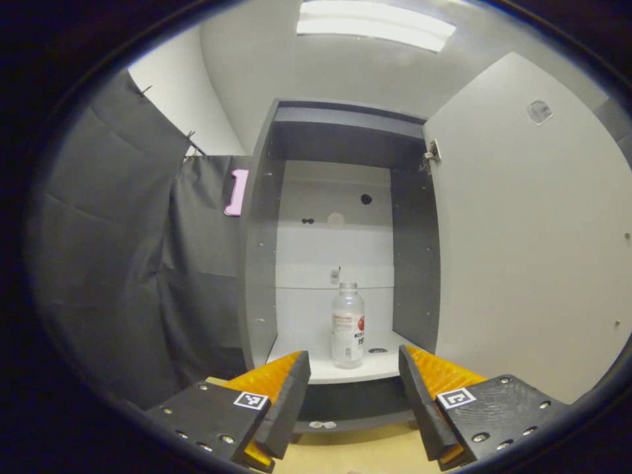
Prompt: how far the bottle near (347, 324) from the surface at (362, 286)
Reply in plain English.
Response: It comes to 27 cm.

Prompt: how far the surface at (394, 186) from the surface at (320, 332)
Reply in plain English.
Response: It comes to 57 cm.

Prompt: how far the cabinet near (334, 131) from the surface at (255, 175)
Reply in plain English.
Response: It comes to 26 cm.

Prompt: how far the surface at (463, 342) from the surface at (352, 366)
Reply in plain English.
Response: It comes to 22 cm.

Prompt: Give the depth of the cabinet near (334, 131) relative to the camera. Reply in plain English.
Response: Maybe 47 cm.

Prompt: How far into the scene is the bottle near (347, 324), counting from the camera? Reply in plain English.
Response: It's 36 cm away.

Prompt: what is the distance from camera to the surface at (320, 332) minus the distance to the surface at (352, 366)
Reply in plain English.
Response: 23 cm behind.

